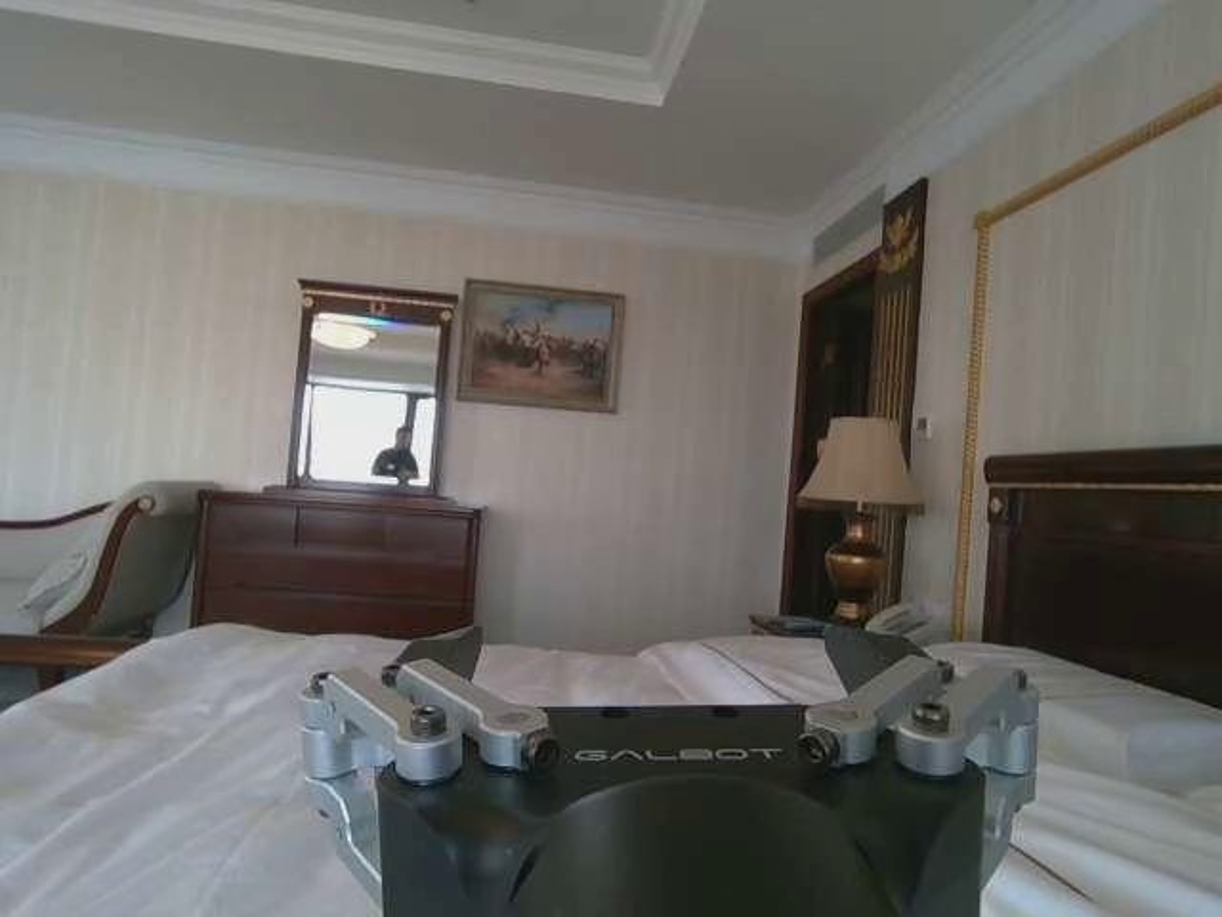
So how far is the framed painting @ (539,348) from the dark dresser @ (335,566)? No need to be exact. 1.4 metres
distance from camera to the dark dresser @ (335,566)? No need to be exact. 3.1 metres
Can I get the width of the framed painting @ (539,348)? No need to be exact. 0.8 metres
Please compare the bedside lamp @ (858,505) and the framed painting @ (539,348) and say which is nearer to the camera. the bedside lamp
